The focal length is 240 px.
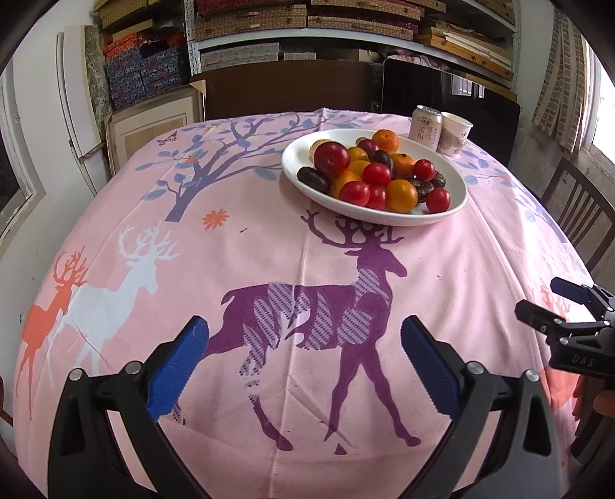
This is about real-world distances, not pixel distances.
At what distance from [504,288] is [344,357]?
190mm

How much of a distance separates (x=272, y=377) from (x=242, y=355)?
0.092ft

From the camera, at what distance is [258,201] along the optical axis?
0.901 ft

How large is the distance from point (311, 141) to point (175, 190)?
22.3 centimetres

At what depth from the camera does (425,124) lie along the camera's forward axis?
35.5 centimetres

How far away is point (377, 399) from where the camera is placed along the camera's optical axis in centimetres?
13.3

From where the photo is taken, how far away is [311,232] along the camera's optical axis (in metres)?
0.24

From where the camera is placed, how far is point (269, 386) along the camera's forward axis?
142mm

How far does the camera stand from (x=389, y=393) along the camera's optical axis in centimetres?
13.5

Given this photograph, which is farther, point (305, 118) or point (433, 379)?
point (305, 118)

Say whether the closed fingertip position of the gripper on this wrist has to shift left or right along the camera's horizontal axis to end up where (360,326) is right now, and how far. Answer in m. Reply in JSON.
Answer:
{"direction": "right", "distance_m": 0.043}

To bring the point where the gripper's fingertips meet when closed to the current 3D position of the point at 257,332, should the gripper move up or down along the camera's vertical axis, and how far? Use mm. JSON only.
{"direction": "down", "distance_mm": 25}

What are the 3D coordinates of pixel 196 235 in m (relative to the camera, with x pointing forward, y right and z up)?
(0.239, -0.117, 0.020)

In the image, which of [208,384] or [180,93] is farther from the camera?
[180,93]

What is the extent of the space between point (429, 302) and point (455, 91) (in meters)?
2.81

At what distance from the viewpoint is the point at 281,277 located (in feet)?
0.67

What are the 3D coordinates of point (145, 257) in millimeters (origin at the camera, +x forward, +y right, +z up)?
(216, -173, -5)

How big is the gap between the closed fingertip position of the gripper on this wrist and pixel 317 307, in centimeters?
5.5

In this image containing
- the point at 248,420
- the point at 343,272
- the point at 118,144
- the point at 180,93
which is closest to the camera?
the point at 248,420

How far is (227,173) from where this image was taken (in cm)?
32.6

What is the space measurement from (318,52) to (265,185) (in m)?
1.15

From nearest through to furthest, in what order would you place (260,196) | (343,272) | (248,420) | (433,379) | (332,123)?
(433,379)
(248,420)
(343,272)
(260,196)
(332,123)

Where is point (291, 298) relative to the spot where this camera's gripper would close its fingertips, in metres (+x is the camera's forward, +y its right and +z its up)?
(0.060, -0.010, -0.002)

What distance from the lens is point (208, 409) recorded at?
126mm

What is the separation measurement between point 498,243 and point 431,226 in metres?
0.10

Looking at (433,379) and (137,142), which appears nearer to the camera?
(433,379)

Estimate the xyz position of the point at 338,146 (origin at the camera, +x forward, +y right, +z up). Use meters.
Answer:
(0.225, 0.035, 0.110)
